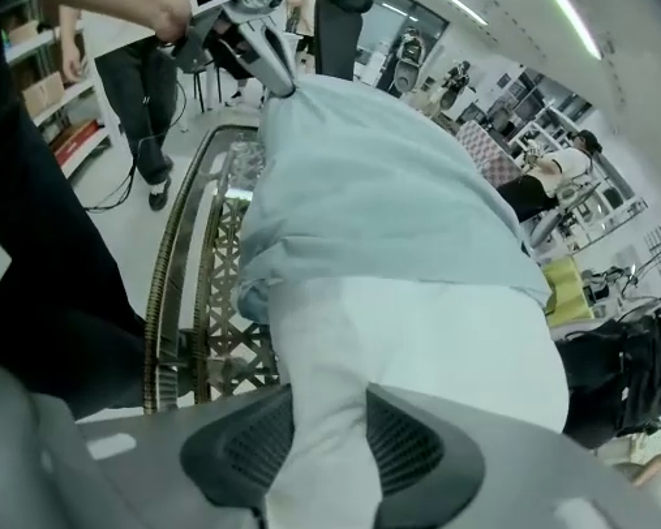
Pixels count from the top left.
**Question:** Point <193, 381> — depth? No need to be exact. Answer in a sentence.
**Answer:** The camera is separated from point <193, 381> by 16 centimetres.

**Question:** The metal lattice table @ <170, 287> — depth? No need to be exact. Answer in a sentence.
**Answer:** The camera is separated from the metal lattice table @ <170, 287> by 19 centimetres.

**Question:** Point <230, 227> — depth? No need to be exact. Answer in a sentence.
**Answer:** The camera is separated from point <230, 227> by 26 centimetres.

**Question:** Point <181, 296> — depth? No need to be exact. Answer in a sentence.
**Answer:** The camera is separated from point <181, 296> by 20 centimetres.

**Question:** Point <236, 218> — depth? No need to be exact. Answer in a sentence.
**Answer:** The camera is separated from point <236, 218> by 27 centimetres.

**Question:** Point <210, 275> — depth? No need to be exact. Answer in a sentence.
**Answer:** The camera is separated from point <210, 275> by 22 centimetres.

